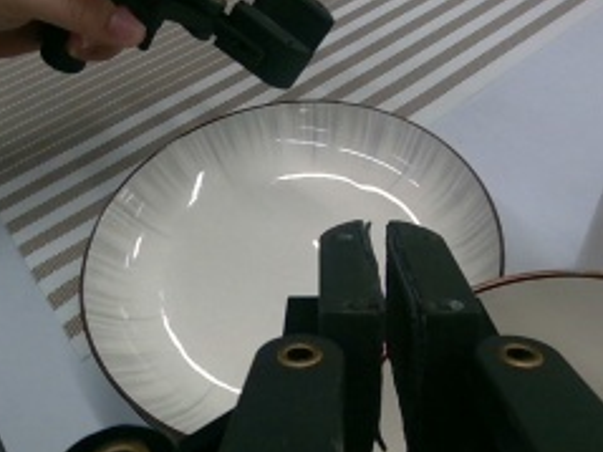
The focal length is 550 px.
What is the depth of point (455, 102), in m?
0.359
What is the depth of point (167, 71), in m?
0.406
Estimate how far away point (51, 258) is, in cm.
30.5
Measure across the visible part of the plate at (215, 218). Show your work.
Physical size ~ 18.3 cm
Opposite edges: (90, 333), (450, 149)
Size in the image = sqrt((450 - 90)**2 + (333 - 149)**2) = 404 px
